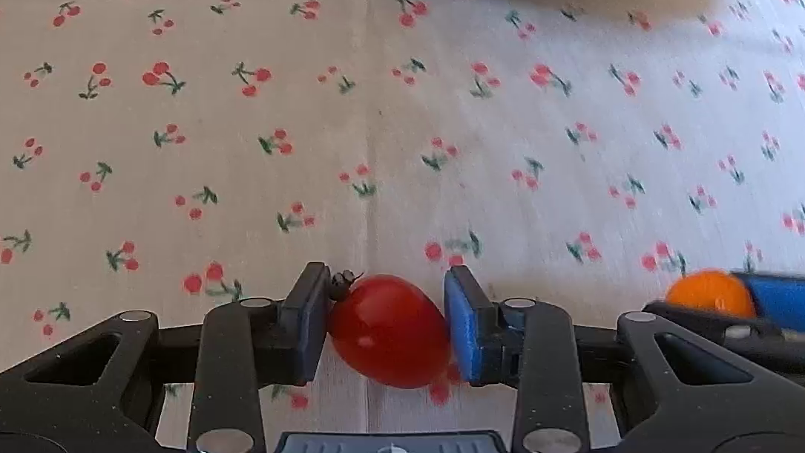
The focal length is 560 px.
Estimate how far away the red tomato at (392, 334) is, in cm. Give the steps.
Actual size ≈ 2.6 cm
Edges: (357, 370), (428, 298)
Size in the image = sqrt((428 - 357)^2 + (370 - 298)^2) = 101 px
Distance from the camera = focal length * actual size / size in the image = 560 * 2.6 / 101 = 14.4 cm
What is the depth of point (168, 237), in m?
0.179
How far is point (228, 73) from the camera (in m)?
0.217
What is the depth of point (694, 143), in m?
0.219
